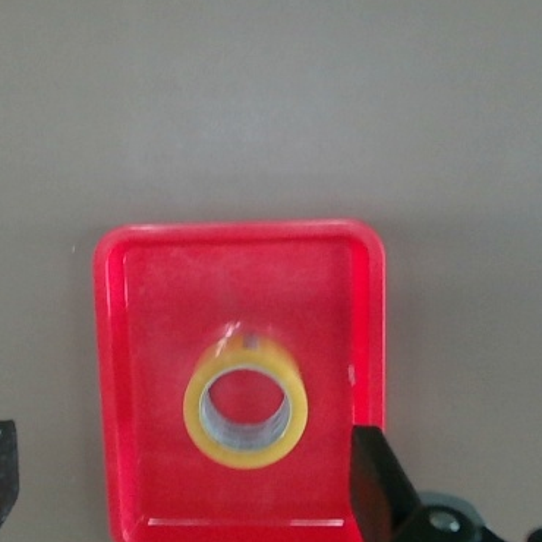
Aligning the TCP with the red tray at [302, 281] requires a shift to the right.
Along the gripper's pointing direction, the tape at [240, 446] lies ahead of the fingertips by 34.4 centimeters.
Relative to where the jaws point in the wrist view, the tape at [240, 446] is 18.0 centimeters down.
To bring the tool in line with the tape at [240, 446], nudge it right.
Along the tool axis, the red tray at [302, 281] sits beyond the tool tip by 38.0 centimeters.
